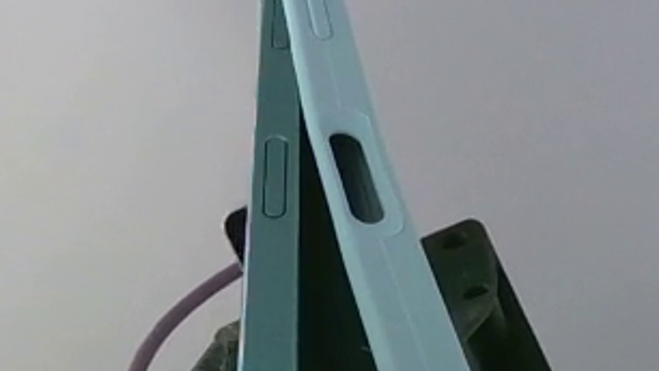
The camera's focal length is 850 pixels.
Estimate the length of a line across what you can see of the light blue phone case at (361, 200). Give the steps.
Physical size ≈ 1.2 cm
Edge pixels: (330, 211), (398, 188)
Apparent size = √((398 - 330)² + (211 - 188)²) = 72 px
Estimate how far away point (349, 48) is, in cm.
15.3
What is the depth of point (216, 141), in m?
0.705
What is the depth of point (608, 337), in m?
0.693
